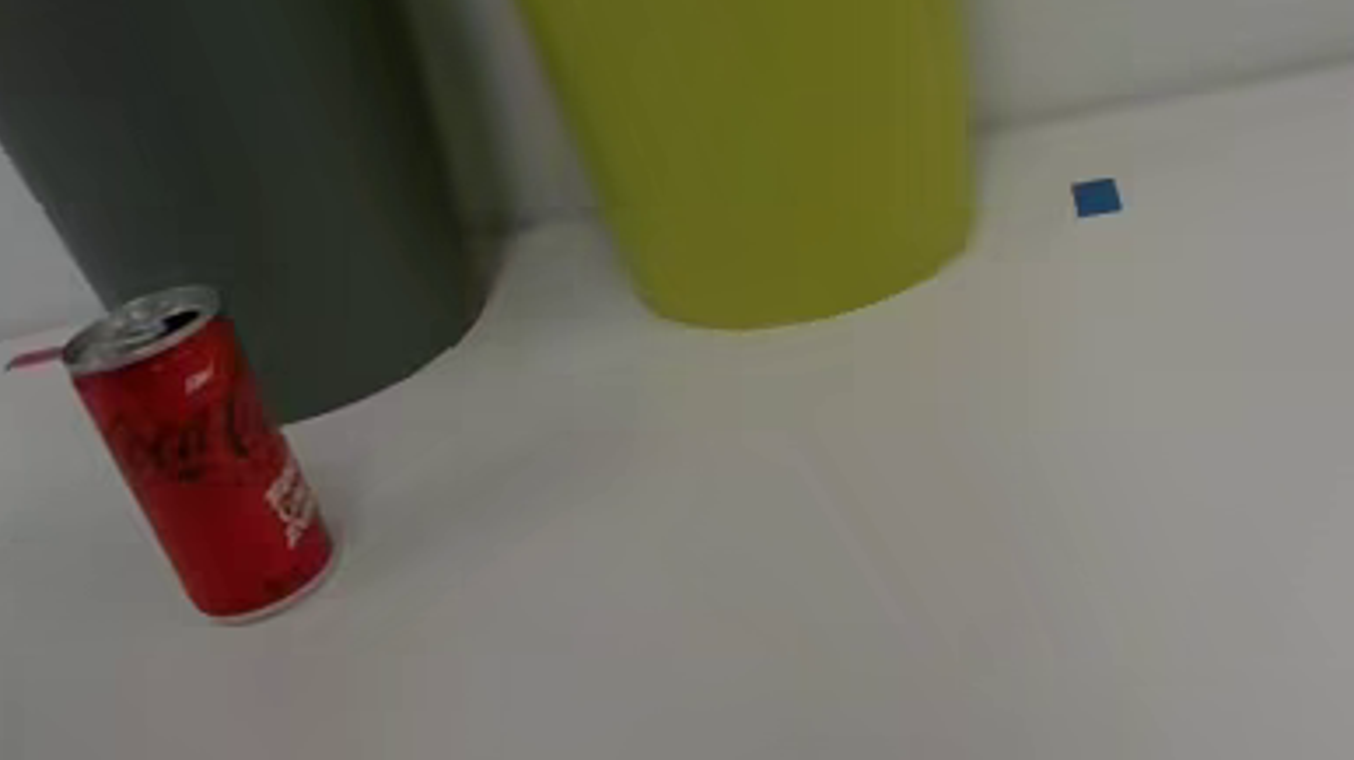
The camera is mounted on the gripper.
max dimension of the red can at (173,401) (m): 0.113
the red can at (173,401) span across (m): 0.048
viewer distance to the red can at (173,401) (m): 0.426
